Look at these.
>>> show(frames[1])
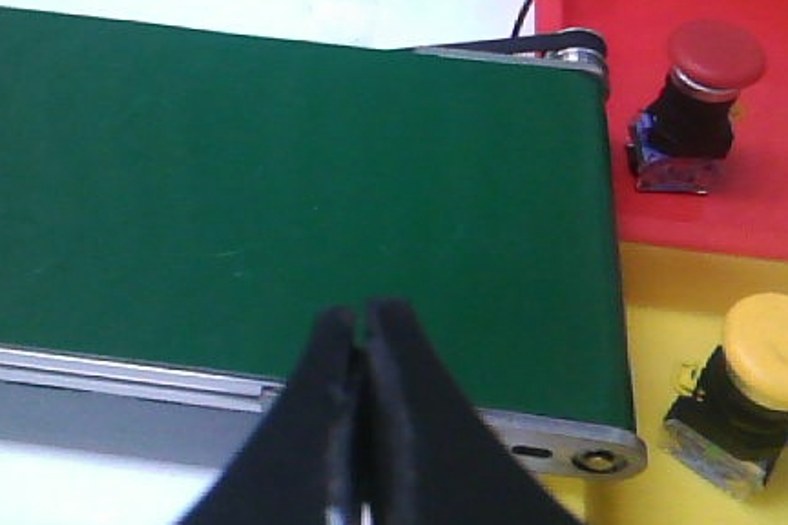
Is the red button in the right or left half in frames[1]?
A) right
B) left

A

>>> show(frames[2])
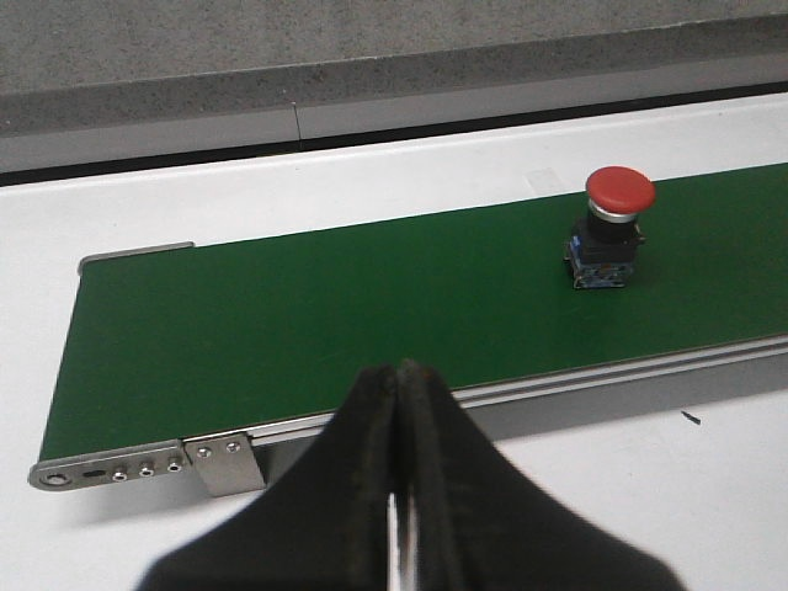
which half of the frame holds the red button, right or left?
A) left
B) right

B

